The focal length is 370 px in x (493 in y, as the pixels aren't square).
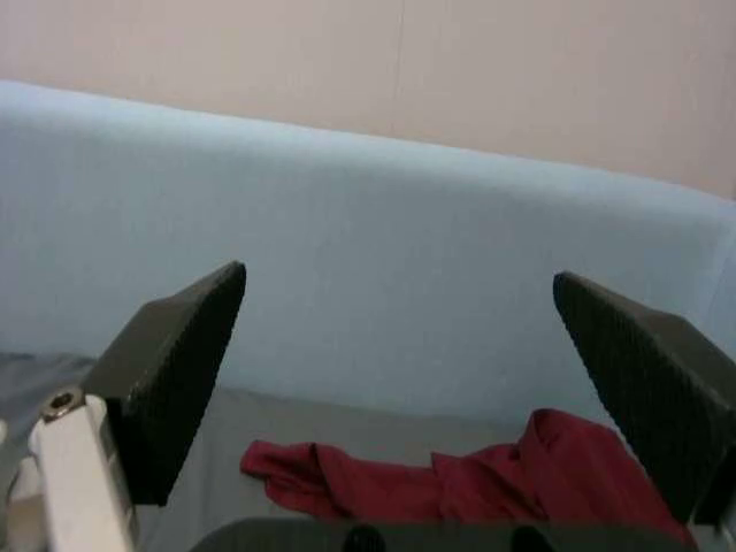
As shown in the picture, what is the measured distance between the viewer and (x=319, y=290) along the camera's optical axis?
69.9 cm

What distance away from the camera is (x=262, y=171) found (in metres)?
0.649

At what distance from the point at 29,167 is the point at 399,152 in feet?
2.120

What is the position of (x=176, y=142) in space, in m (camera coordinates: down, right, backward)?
(-0.173, -0.320, -0.627)

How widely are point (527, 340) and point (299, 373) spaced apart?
0.440 m

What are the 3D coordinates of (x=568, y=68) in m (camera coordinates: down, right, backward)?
(-0.301, 0.390, -0.707)

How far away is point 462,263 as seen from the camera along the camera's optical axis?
0.677 metres

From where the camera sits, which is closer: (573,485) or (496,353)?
(573,485)

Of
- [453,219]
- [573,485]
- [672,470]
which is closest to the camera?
[672,470]

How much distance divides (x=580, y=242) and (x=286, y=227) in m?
0.527

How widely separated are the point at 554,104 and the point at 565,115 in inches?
1.11

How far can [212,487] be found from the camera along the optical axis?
47.8cm

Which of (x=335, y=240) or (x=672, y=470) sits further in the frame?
(x=335, y=240)

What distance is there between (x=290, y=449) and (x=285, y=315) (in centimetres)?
25.2

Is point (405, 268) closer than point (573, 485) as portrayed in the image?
No

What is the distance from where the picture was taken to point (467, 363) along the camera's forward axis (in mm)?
716

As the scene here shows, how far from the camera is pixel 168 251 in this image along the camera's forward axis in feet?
2.201

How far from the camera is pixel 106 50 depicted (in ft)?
2.190

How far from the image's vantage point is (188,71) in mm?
680

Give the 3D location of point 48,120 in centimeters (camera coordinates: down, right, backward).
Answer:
(-19.6, -52.3, -60.8)

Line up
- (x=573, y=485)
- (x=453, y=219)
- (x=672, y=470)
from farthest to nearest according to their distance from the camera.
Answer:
(x=453, y=219) > (x=573, y=485) > (x=672, y=470)

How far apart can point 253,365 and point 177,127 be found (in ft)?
1.156

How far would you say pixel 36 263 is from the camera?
67.2cm
